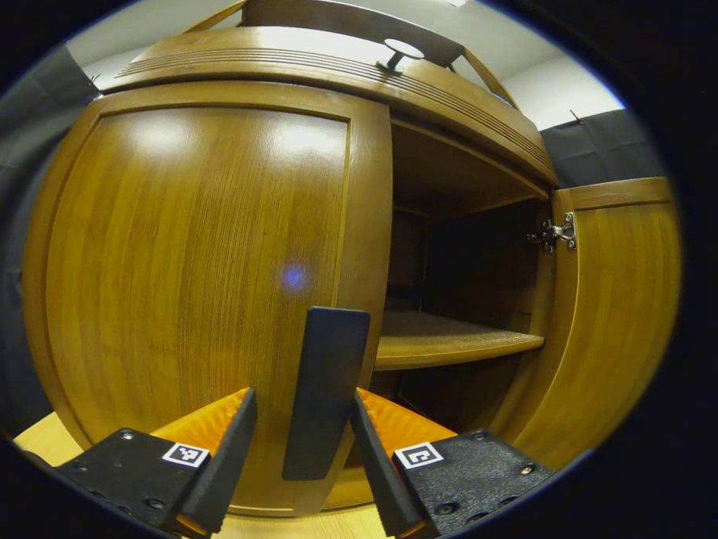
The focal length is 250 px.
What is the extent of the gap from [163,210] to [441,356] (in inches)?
9.59

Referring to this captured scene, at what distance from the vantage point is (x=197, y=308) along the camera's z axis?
0.387 feet

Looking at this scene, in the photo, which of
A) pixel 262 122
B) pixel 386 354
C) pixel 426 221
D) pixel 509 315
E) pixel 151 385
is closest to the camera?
pixel 151 385

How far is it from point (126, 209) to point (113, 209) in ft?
0.04

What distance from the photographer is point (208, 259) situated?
122 mm

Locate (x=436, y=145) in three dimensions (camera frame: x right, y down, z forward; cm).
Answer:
(8.4, -13.7, 21.4)

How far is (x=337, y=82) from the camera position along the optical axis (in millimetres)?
151

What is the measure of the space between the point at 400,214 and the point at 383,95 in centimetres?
37.0

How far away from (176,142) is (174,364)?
0.16m

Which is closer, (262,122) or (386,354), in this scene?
(262,122)

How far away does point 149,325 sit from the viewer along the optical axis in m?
0.10

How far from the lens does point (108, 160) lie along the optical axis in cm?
8.9

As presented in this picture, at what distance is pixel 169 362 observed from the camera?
10.9 centimetres

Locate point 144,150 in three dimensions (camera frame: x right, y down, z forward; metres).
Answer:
(-0.136, -0.093, 0.102)

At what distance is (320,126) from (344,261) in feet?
0.36

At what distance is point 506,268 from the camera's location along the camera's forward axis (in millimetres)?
365

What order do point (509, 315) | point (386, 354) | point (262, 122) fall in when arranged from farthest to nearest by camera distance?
point (509, 315) → point (386, 354) → point (262, 122)

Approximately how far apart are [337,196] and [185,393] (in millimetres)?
175

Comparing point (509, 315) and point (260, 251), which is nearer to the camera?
point (260, 251)

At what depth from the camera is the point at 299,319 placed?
0.14 metres

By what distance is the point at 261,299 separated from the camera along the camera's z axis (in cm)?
13.2

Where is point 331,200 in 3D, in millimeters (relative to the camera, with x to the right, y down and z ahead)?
(-16, -49, 150)

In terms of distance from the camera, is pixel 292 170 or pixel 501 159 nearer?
pixel 292 170
